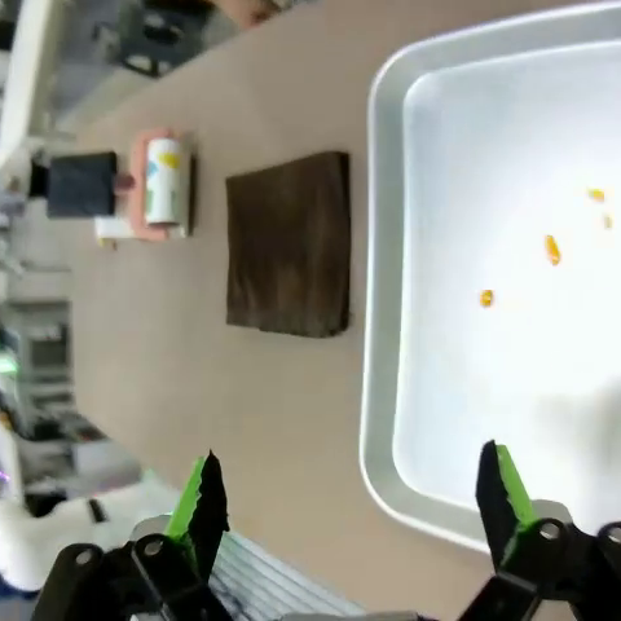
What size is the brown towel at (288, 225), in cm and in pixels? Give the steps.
True size: about 15.7 cm
Opposite edges: (288, 163), (288, 333)
Size in the image = 333 - 163 = 170 px
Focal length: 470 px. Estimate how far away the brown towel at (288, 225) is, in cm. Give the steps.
Depth = focal length * true size / size in the image = 470 * 15.7 / 170 = 43.4 cm
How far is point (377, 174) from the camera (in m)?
0.329
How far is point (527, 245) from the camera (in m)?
0.268
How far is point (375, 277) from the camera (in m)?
0.334
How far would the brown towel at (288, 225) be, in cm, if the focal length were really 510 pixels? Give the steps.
Depth = focal length * true size / size in the image = 510 * 15.7 / 170 = 47.1 cm
